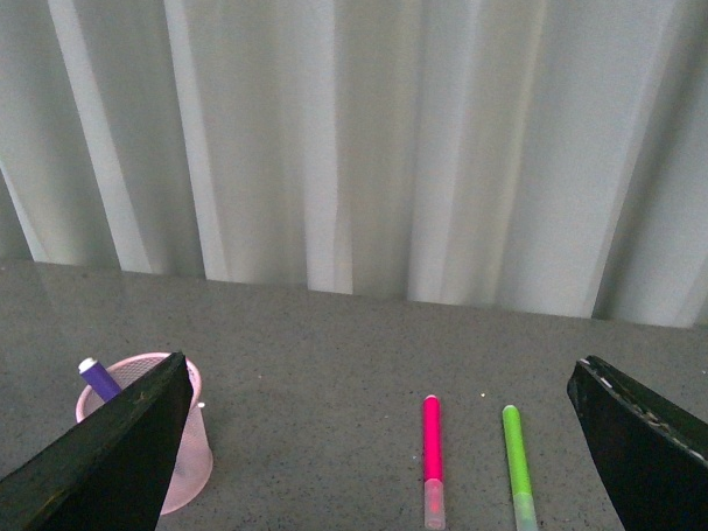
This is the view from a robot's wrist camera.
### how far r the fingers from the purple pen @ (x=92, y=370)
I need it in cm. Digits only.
32.6

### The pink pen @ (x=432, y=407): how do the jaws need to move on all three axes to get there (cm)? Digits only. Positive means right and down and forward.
+8.7, +28.0, +24.8

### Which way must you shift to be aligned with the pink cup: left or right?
left

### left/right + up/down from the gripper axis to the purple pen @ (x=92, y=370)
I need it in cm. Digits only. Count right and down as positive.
-19.5, +17.9

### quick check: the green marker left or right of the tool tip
right

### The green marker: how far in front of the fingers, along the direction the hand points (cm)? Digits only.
17.5

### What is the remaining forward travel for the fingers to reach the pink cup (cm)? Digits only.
16.7

